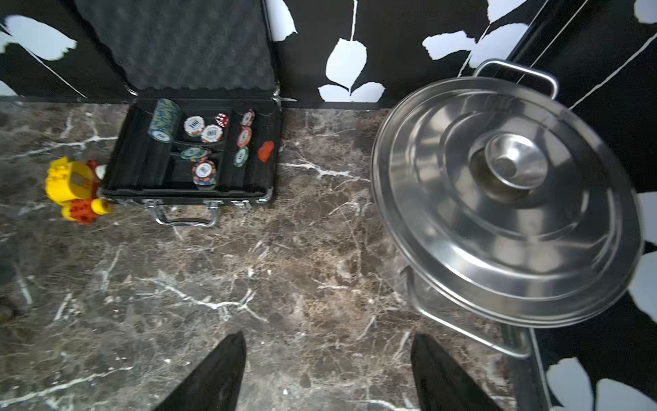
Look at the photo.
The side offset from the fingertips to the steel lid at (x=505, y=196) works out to 6.7 inches to the right.
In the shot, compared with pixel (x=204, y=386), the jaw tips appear higher.
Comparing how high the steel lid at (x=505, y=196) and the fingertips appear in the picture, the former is higher.
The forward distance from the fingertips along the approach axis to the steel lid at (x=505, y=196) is 5.6 inches.
